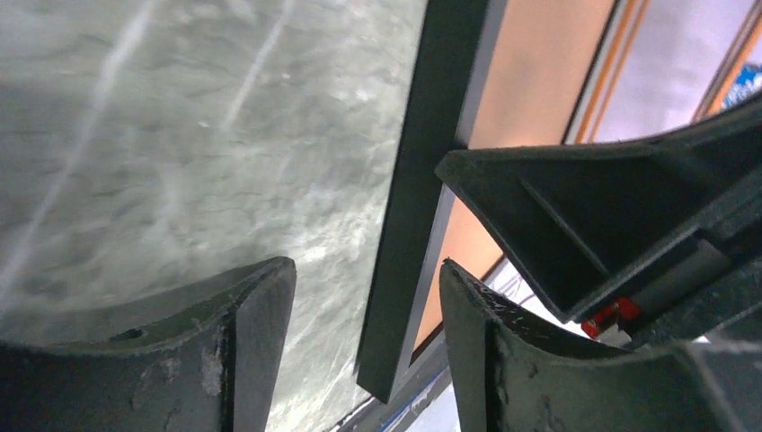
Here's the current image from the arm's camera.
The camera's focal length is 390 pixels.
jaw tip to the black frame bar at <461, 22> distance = 0.106 meters.
